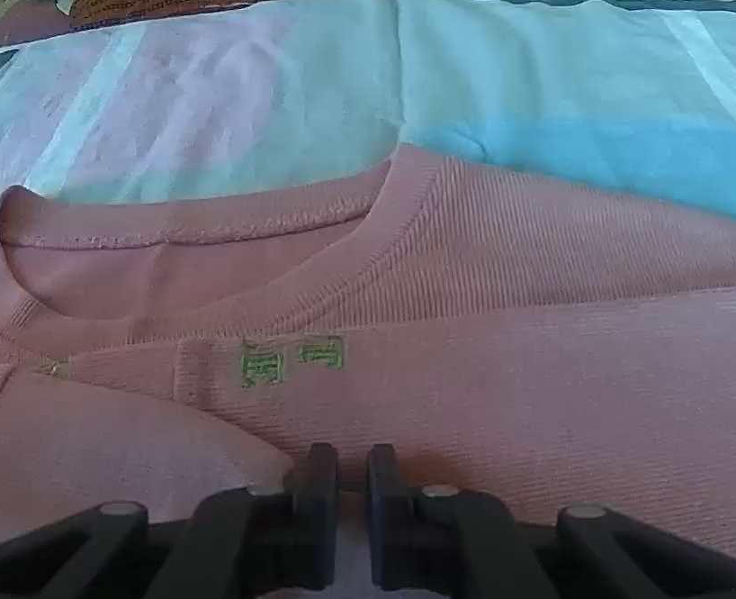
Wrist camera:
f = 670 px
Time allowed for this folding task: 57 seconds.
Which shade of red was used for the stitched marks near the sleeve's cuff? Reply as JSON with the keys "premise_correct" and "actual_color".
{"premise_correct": false, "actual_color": "green"}

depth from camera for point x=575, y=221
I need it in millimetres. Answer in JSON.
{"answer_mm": 213}

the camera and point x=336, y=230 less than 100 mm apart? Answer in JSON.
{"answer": false}

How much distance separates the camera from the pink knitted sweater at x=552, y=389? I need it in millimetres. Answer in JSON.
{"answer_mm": 171}

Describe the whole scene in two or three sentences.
A dusty pink ribbed top with a round neckline lies with its sleeves folded in, and one sleeve has green stitched marks near the cuff. Beneath and behind it is a cloth in pale green, blue and lilac. The two black fingers of a gripper reach in from the bottom of the view.

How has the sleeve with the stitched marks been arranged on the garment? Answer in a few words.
Folded across the front

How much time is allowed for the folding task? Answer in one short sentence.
The folding task is allowed 57 seconds.

